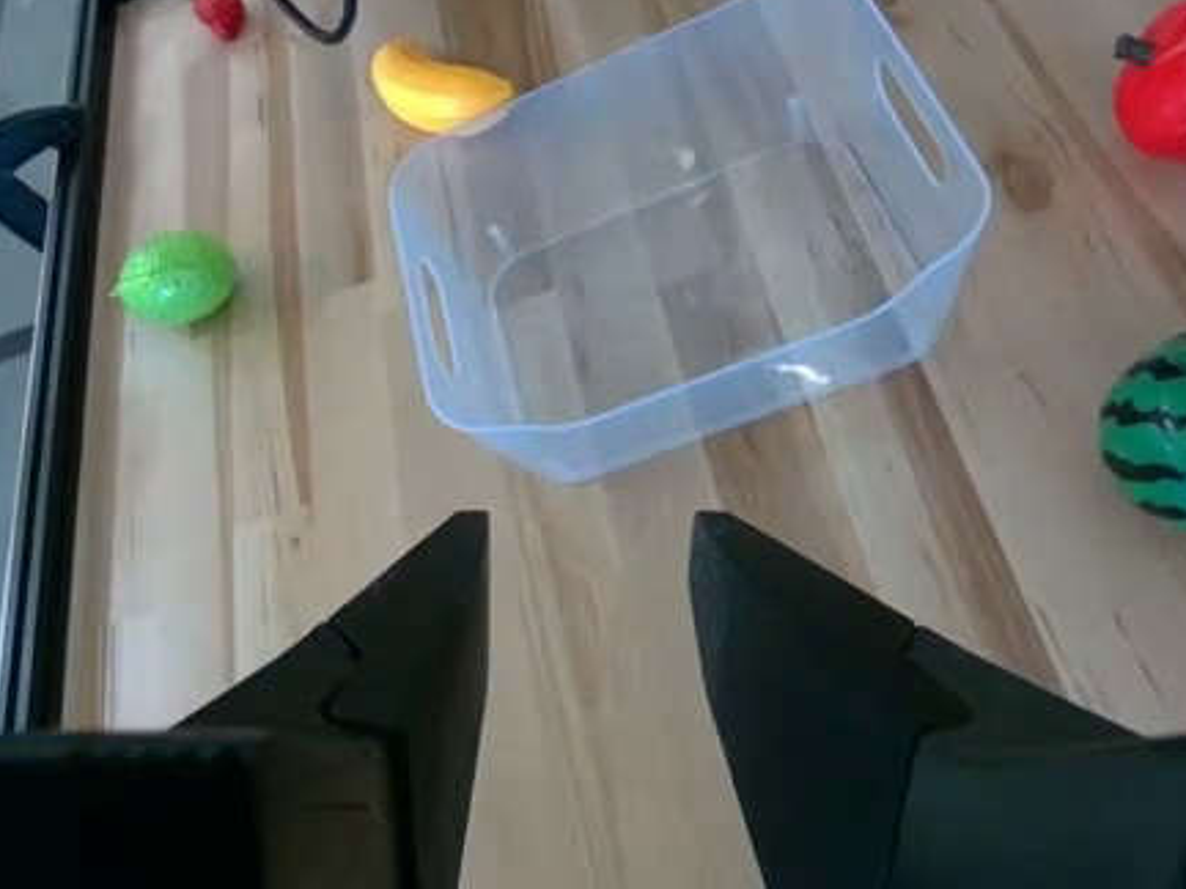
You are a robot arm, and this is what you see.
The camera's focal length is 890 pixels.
If every pixel's y is replaced by the image height minus y, which side of the banana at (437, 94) does the green fruit at (179, 270) land on, right or left?
=> left
If the banana and the green fruit at (179, 270) traded places, would the banana end up to the right or left of the green fruit at (179, 270)?
=> left
Rotating the picture 90 degrees counterclockwise, which would sit farther left, the green fruit at (179, 270) or the banana?
=> the banana
